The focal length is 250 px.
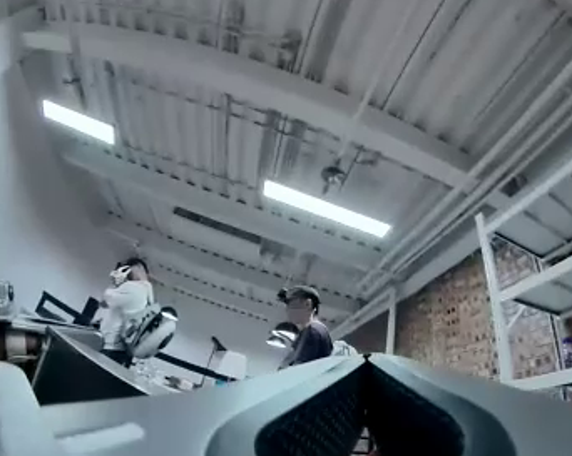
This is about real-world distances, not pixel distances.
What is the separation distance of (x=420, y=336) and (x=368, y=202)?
1.39 meters

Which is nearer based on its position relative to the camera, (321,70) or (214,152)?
(321,70)

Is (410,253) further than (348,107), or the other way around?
(410,253)

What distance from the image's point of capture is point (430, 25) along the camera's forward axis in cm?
110.2

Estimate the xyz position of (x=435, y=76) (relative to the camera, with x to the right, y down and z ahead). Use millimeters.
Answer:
(909, -1037, 1314)

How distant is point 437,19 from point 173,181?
3.02m

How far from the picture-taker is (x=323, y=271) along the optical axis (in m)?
3.31

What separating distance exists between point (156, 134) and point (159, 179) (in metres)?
0.60

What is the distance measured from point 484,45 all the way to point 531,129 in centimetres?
66.0

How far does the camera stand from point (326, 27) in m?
1.39

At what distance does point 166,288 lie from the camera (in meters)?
4.33

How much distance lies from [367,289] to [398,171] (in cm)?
160.6

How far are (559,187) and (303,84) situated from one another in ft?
5.38

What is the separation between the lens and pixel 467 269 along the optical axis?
5.377 ft

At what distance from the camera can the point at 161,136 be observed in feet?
8.64

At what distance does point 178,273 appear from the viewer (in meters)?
4.34

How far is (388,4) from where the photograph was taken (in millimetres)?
1126

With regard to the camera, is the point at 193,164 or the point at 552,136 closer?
the point at 552,136

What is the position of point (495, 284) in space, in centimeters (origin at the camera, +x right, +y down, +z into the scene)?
(88.0, 25.2, 81.2)

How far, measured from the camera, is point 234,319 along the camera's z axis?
13.526ft

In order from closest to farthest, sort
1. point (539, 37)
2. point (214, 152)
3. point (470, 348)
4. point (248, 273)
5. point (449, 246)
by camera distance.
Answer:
point (539, 37)
point (470, 348)
point (449, 246)
point (214, 152)
point (248, 273)

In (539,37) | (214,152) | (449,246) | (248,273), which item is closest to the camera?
(539,37)

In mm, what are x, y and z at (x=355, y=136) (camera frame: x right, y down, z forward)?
(435, -622, 1591)
